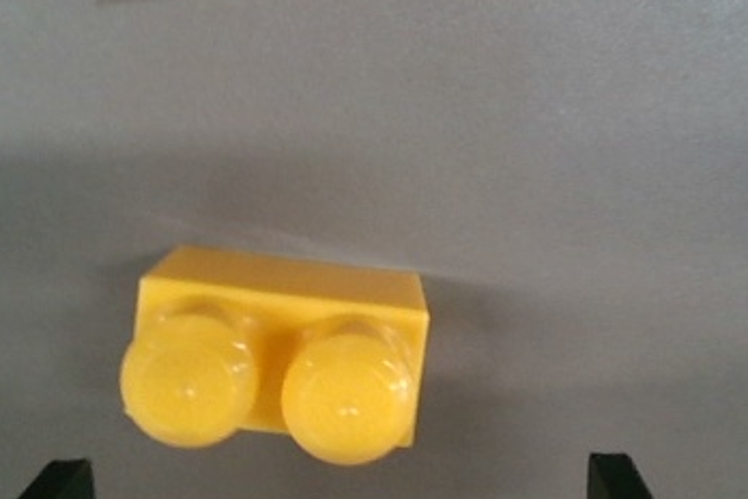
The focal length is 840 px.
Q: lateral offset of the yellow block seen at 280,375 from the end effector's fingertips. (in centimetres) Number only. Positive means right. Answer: -1.5
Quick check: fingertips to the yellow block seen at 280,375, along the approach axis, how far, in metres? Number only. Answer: 0.015
